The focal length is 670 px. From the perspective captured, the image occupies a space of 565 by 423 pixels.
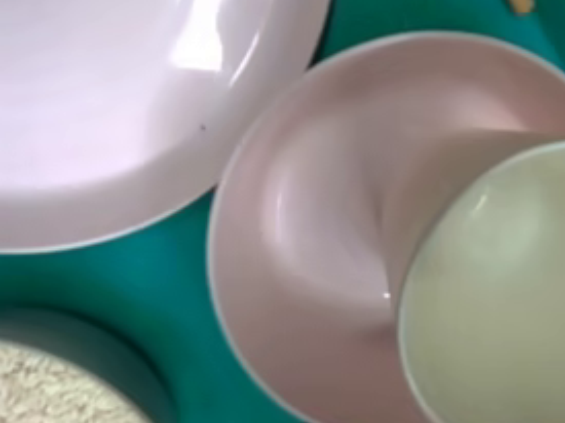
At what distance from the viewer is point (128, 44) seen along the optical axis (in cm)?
21.0

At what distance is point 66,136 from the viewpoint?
8.57 inches

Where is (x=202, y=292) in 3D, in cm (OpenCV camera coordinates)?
(-2.6, 2.8, 23.3)

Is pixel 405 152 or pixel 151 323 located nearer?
pixel 405 152

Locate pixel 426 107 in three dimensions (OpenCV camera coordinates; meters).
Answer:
(0.043, -0.031, 0.195)

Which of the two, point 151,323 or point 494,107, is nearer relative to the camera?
point 494,107

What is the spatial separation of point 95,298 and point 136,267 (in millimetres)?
18

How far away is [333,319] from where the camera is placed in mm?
219

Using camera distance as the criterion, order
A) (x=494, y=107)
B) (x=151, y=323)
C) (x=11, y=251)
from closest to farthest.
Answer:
(x=494, y=107) → (x=11, y=251) → (x=151, y=323)

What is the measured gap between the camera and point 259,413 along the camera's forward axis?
0.245 meters

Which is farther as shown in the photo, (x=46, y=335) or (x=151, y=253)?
(x=151, y=253)

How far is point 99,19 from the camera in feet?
0.685

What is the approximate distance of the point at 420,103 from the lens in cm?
19.5

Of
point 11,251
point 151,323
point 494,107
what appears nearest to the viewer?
point 494,107

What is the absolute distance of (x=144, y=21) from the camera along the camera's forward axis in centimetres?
20.8

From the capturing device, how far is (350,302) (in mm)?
223

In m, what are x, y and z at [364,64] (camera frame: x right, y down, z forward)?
(0.022, -0.038, 0.173)

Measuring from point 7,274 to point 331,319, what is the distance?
0.347 ft

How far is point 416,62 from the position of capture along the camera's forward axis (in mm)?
178

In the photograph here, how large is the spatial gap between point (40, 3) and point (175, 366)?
0.399ft

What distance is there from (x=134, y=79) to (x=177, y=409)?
0.376 ft
